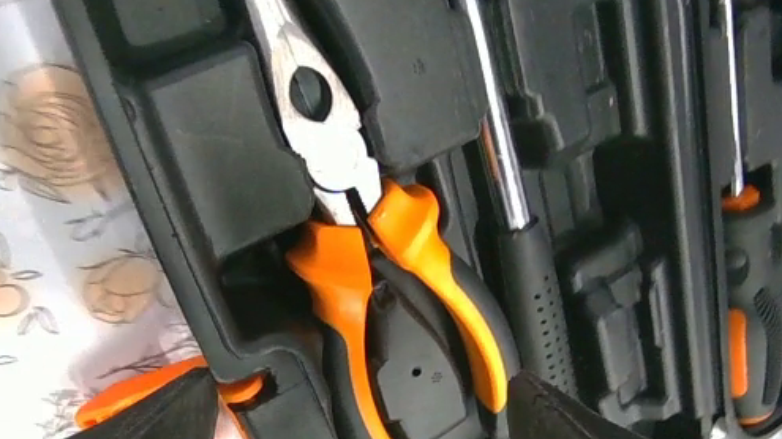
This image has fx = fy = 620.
<question>If one person said the screwdriver at column 534, row 307 is left of the pliers at column 319, row 125 and another said the pliers at column 319, row 125 is left of the screwdriver at column 534, row 307, which claim would be wrong, the second claim or the first claim?</question>
<answer>the first claim</answer>
<question>Is the horizontal gap from the screwdriver at column 534, row 307 to the left edge bigger than half the image width?</question>
<answer>yes</answer>
